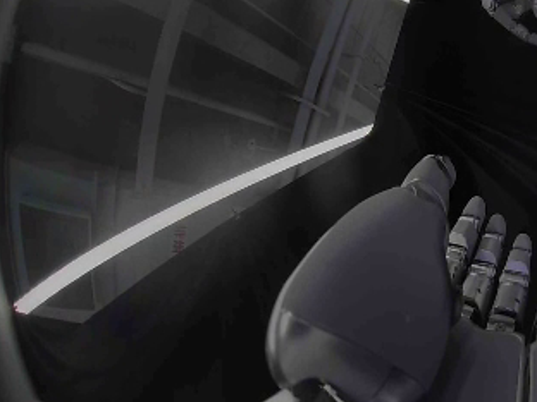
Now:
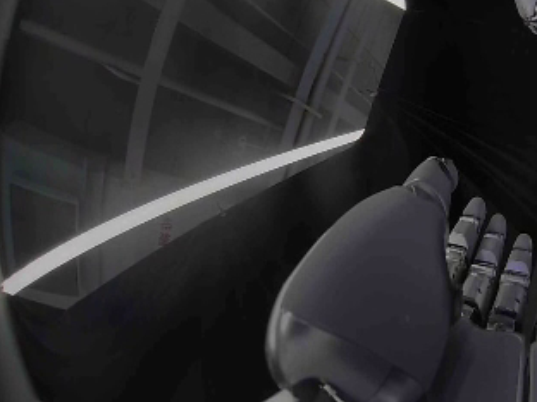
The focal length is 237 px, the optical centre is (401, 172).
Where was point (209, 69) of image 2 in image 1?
[215, 75]
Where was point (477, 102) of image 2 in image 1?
[485, 90]
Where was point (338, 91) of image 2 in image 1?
[344, 89]
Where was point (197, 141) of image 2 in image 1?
[206, 148]
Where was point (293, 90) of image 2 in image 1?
[299, 90]
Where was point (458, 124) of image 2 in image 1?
[467, 113]
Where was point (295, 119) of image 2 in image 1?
[303, 119]
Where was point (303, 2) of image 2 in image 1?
[306, 2]
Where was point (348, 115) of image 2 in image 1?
[355, 112]
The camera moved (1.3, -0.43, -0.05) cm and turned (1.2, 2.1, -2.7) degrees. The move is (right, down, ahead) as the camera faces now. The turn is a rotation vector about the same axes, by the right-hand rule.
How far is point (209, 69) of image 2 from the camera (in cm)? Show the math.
Match in image 1: (215, 75)
Lens distortion: too large to triangulate
Depth by eye ≈ 151.3 cm
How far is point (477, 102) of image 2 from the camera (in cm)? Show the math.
Match in image 1: (485, 90)
Lens distortion: too large to triangulate
Depth by eye ≈ 124.2 cm
